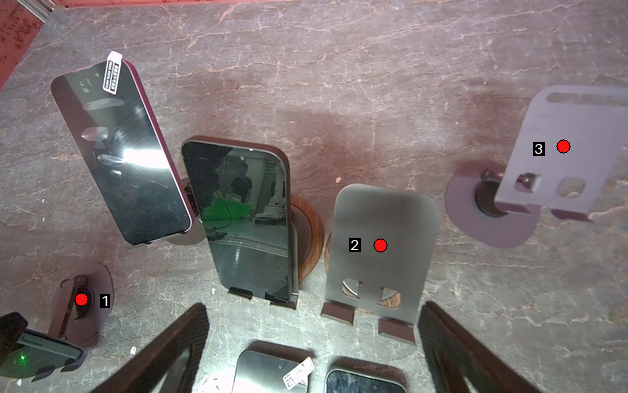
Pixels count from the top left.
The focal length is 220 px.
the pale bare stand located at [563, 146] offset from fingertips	6.9 inches right; 1.8 inches up; 3.3 inches forward
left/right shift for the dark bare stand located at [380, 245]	2.0 inches right
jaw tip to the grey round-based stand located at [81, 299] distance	12.7 inches
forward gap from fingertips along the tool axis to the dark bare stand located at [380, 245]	2.3 inches
